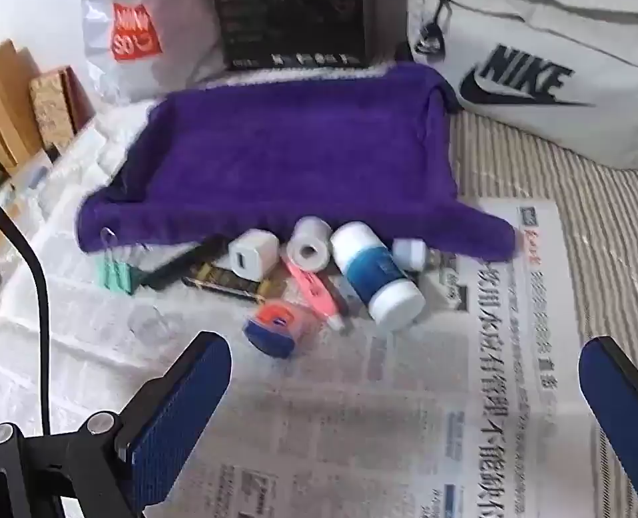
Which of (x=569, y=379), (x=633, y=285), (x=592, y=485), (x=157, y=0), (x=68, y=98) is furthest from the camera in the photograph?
(x=68, y=98)

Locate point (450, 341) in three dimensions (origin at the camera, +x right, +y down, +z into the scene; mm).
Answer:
(86, 57, 260)

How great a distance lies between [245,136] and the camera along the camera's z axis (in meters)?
0.441

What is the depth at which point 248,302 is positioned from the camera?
0.309 metres

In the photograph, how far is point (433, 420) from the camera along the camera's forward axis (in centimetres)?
22.5

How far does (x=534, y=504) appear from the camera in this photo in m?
0.182

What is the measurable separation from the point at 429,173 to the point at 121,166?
0.319m

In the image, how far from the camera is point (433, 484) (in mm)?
205

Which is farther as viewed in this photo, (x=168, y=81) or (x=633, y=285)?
(x=168, y=81)

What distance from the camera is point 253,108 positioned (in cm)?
46.0

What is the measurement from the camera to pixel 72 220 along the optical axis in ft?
1.346

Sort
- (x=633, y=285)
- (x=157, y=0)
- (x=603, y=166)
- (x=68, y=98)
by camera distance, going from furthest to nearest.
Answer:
(x=68, y=98) > (x=157, y=0) > (x=603, y=166) > (x=633, y=285)

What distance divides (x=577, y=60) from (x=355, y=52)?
0.297 metres

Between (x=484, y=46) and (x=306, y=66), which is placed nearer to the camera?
(x=484, y=46)

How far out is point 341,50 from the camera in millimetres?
496

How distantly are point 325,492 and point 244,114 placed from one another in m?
0.405

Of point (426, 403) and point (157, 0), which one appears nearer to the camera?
point (426, 403)

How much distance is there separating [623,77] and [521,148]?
0.429ft

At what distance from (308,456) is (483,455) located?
0.103 m

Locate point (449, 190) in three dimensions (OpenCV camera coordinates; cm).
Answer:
(9.7, -5.1, 29.3)

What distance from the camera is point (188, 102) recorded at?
1.539 ft

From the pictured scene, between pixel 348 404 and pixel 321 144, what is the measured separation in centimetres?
26.5

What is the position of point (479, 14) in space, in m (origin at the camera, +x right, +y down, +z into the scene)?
(0.150, -0.243, 0.331)
